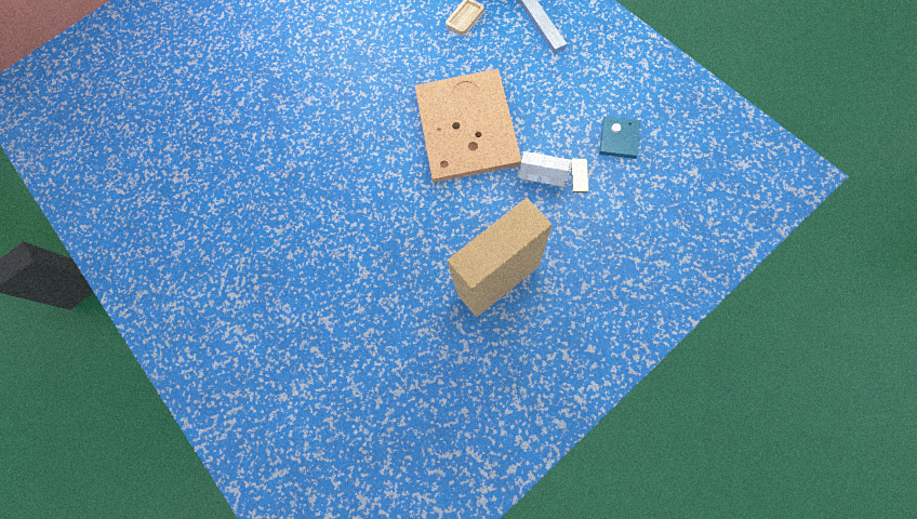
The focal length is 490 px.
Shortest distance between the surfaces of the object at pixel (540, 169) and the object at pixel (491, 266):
132 mm
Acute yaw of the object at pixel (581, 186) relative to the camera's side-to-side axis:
89 degrees
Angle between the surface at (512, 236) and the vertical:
90 degrees
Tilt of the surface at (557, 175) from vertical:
0 degrees
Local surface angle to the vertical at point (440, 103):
90 degrees
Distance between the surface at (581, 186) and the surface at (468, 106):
274 mm
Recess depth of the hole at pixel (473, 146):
12 mm
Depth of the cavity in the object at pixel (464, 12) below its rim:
8 mm
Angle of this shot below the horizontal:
72 degrees
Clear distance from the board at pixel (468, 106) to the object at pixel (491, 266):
158 mm
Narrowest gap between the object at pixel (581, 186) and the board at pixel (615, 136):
30 mm
